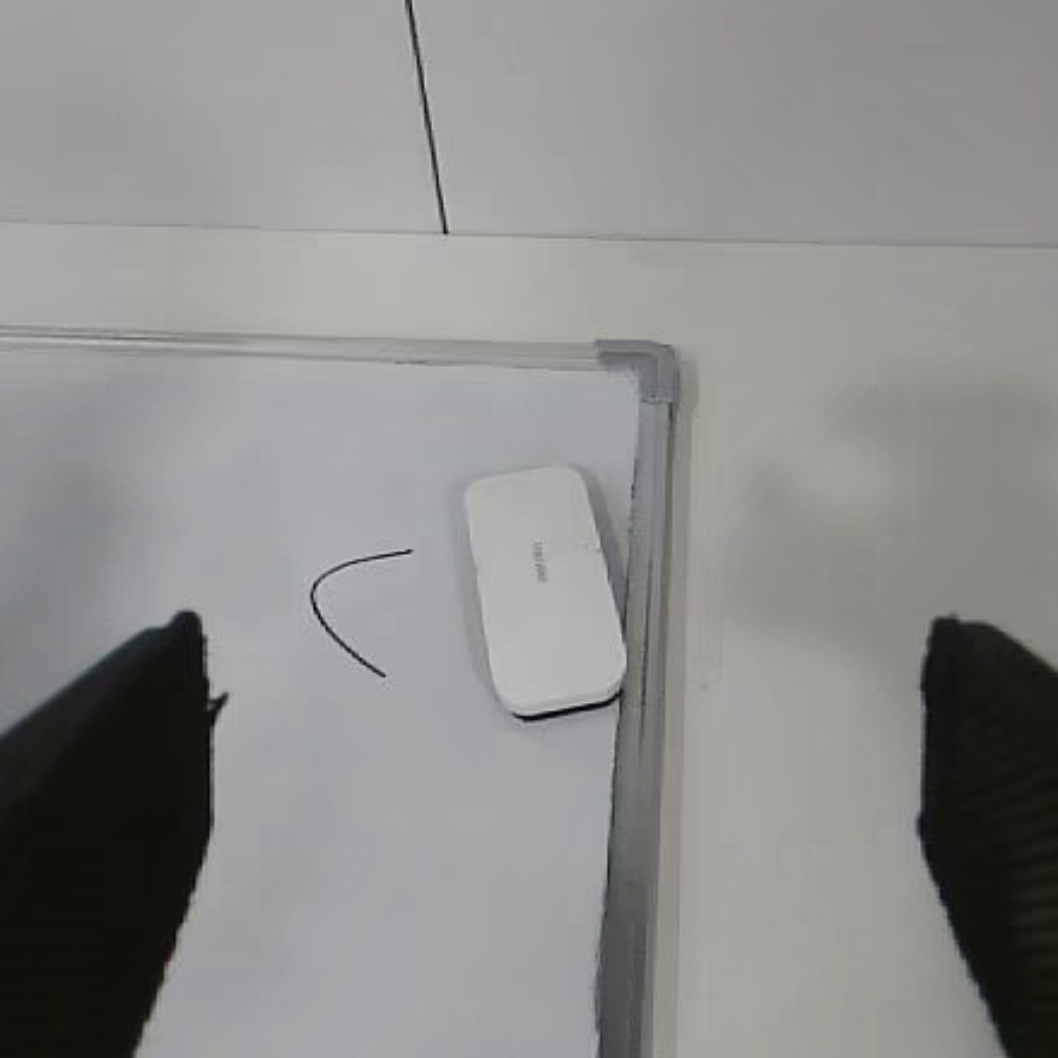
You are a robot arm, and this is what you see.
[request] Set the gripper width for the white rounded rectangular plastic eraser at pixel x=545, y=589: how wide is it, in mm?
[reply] Approximately 62 mm.
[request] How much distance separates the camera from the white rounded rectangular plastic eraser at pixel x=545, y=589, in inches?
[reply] Approximately 22.5 in.
